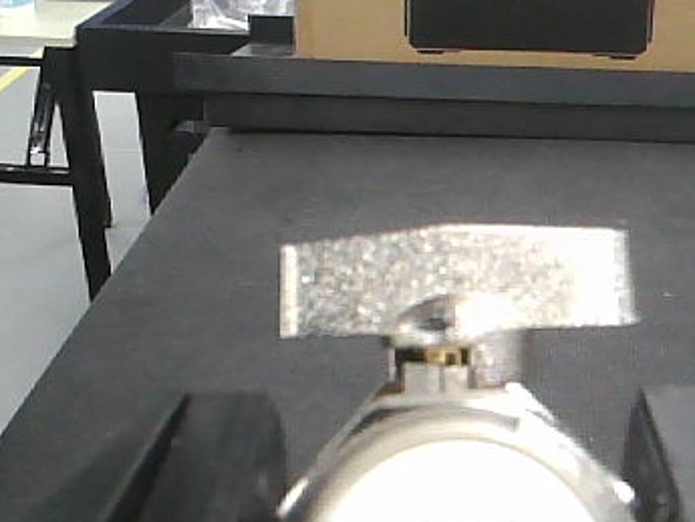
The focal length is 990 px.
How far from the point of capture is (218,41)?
1.252 meters

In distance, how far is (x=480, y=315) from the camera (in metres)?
0.117

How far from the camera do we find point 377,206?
0.860m

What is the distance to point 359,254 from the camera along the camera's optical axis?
0.174 meters

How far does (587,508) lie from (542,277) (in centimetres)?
8.5

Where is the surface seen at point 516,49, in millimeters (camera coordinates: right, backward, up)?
(164, -946, 206)

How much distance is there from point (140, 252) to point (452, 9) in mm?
373

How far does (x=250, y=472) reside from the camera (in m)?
0.099

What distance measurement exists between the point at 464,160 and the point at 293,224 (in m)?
0.192

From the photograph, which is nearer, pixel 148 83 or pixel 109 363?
pixel 109 363

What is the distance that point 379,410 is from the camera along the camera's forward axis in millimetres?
105

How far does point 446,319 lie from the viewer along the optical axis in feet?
0.383

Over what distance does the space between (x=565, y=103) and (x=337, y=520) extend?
0.894 m

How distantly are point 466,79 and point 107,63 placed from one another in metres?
0.614

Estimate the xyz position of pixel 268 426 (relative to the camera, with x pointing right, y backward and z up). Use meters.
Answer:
(-0.008, -0.105, -0.017)

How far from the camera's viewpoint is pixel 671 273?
2.458 feet

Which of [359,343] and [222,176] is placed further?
[222,176]

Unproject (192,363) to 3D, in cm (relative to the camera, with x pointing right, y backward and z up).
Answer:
(-10.1, -68.1, -6.7)

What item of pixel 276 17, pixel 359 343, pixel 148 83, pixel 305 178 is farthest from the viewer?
pixel 148 83

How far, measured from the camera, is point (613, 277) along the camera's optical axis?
7.92 inches

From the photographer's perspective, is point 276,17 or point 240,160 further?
point 276,17

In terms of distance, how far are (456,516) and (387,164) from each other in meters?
0.849

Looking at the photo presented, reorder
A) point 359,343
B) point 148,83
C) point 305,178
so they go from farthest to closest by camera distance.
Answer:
point 148,83, point 305,178, point 359,343
